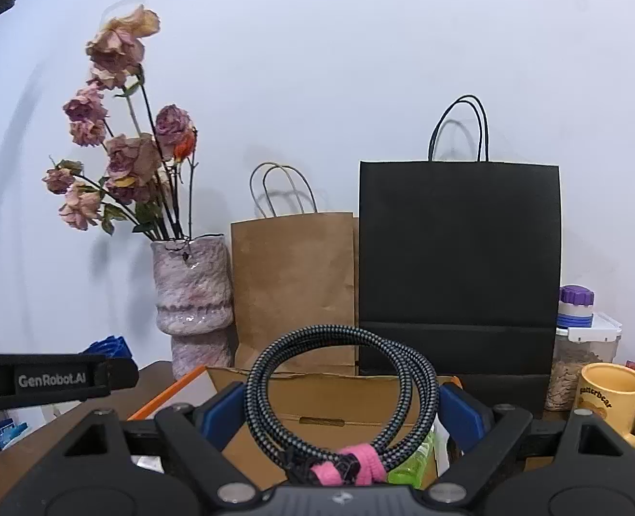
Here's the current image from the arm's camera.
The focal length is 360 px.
[request] Depth of the point at [526, 254] from the viewer (centimetres)? No need to be exact.
[reply] 37
[request] How far from the point at [85, 64] is the yellow mug at [615, 403] (centimetres)? No need to be exact.
[reply] 127
[request] Give me the range from the camera to the yellow mug at [615, 403]. [centimetres] No need to be exact.
[reply] 27
[request] Could you estimate how far the point at [568, 49] is from the camera (centimetres)? No need to be exact.
[reply] 41
